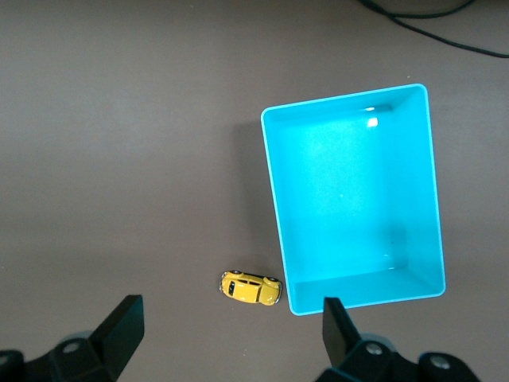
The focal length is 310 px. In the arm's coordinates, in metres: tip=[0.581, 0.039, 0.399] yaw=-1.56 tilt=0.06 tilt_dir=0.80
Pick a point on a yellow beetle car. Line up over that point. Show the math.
Yellow beetle car: pixel (250, 288)
Going straight down, the gripper lands at: (257, 208)
Error right in the image ≈ -0.015 m
Error up in the image ≈ -0.139 m
Image right, in the arm's axes = (cos(yaw), sin(yaw)) = (cos(-1.56), sin(-1.56)) = (0.011, -1.000)
Image up, in the arm's axes = (-sin(yaw), cos(yaw)) = (1.000, 0.011)
Move = error right * image right + error up * image up = -0.015 * (0.011, -1.000) + (-0.139) * (1.000, 0.011) = (-0.139, 0.013) m
New position = tip + move = (0.581, 0.039) + (-0.139, 0.013) = (0.442, 0.052) m
Distance to move = sqrt((-0.139)^2 + 0.013^2) = 0.140 m
Lined up before the move (within 0.02 m)? 0.140 >= 0.02, so no
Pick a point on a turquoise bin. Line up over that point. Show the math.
Turquoise bin: pixel (351, 162)
Going straight down, the gripper lands at: (257, 208)
Error right in the image ≈ 0.166 m
Error up in the image ≈ 0.081 m
Image right, in the arm's axes = (cos(yaw), sin(yaw)) = (cos(-1.56), sin(-1.56)) = (0.011, -1.000)
Image up, in the arm's axes = (-sin(yaw), cos(yaw)) = (1.000, 0.011)
Move = error right * image right + error up * image up = 0.166 * (0.011, -1.000) + 0.081 * (1.000, 0.011) = (0.083, -0.165) m
New position = tip + move = (0.581, 0.039) + (0.083, -0.165) = (0.664, -0.126) m
Distance to move = sqrt(0.083^2 + (-0.165)^2) = 0.185 m
Lined up before the move (within 0.02 m)? 0.185 >= 0.02, so no
